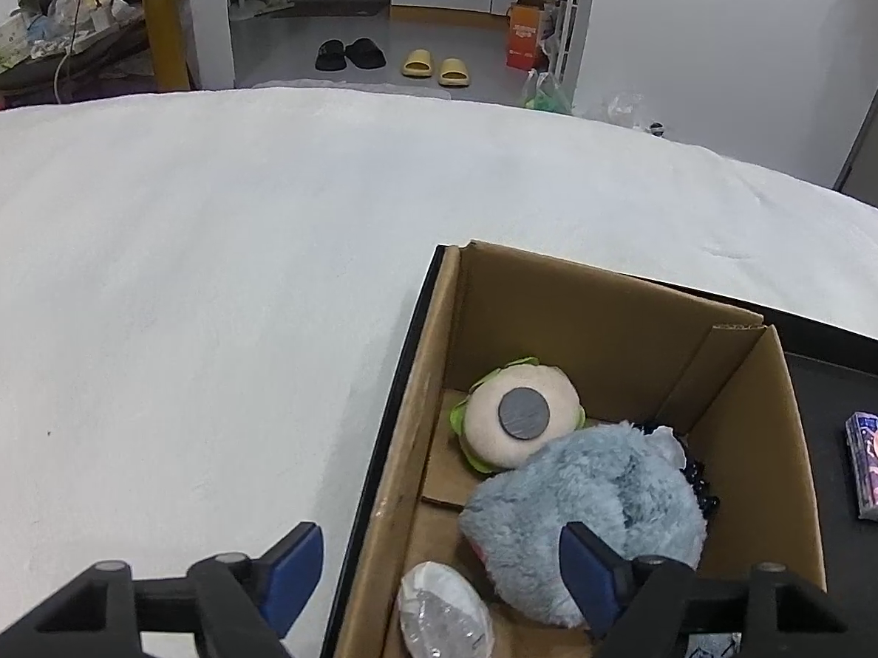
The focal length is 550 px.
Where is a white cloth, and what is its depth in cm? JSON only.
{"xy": [154, 292], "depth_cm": 34.7}
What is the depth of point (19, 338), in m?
0.315
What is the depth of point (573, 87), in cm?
129.7
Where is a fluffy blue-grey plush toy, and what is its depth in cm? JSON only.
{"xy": [596, 500], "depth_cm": 18.4}
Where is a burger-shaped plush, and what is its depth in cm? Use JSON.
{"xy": [508, 426], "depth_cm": 23.7}
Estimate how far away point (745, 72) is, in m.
1.126
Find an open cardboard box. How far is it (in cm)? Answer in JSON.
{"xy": [766, 426], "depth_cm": 20.3}
